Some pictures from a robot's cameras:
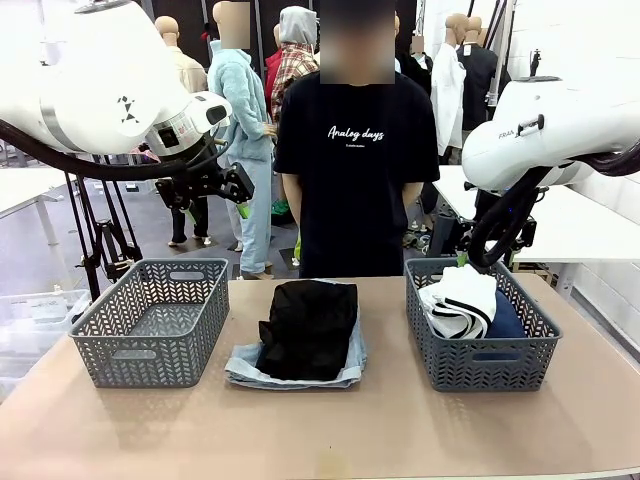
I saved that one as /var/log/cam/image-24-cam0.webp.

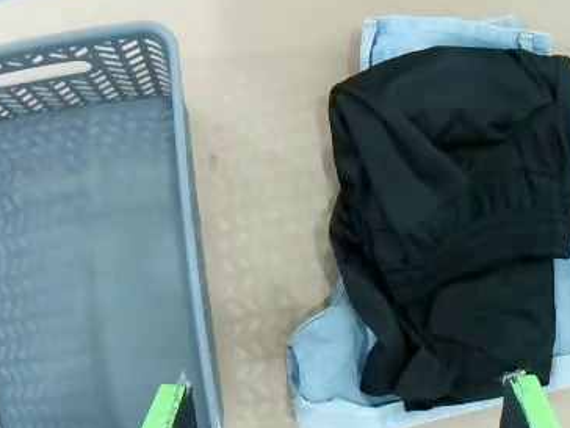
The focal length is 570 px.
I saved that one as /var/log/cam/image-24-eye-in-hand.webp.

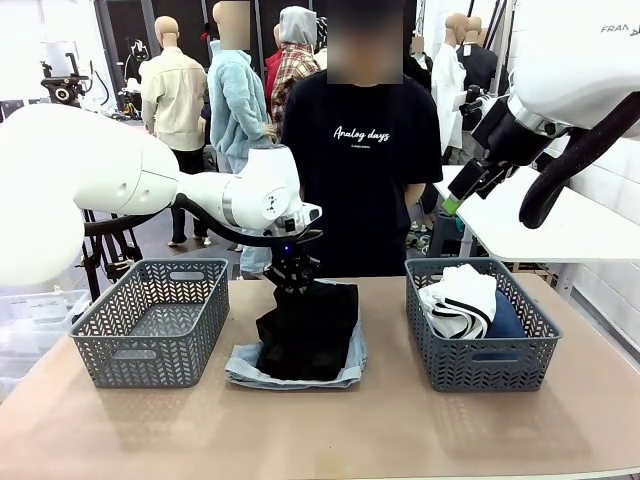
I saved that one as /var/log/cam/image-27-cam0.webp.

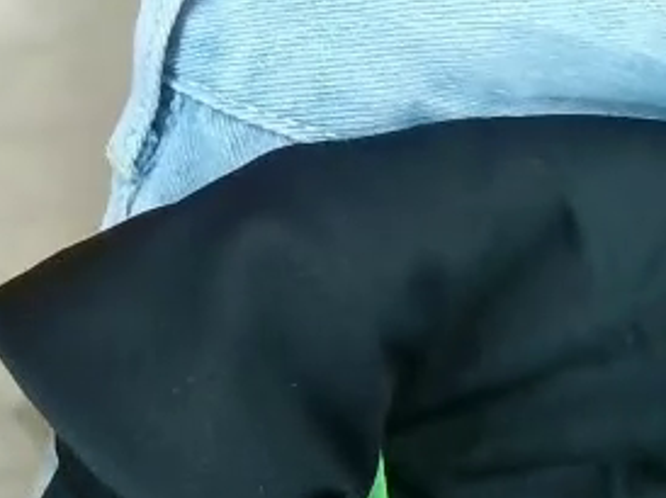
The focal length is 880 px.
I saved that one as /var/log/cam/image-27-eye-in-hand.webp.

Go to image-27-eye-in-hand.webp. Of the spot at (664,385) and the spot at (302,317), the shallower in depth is the spot at (302,317).
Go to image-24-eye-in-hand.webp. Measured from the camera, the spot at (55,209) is 17.7 inches away.
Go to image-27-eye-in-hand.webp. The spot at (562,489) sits 5.8 inches from the camera.
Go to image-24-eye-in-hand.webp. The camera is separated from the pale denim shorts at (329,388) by 16.0 inches.
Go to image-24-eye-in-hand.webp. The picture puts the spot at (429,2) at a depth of 19.1 inches.
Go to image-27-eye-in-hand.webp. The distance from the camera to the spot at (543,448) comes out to 5.7 inches.
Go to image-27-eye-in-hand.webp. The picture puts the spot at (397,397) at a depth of 5.3 inches.
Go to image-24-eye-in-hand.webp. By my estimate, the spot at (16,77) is 18.1 inches from the camera.
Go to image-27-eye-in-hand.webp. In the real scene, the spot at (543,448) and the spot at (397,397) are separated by 1.1 inches, point to point.
